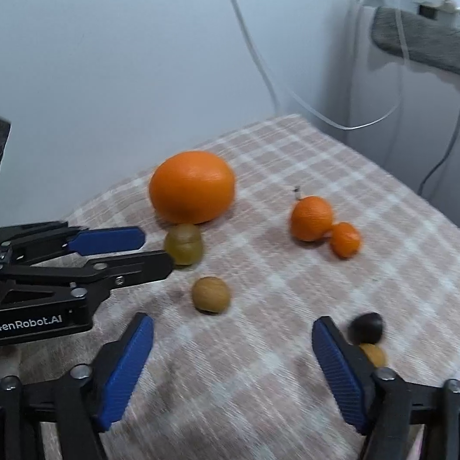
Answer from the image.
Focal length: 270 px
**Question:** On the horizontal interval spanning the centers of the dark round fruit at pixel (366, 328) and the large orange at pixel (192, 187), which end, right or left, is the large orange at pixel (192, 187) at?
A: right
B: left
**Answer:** B

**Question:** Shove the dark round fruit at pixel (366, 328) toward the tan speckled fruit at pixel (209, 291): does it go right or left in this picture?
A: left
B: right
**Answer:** A

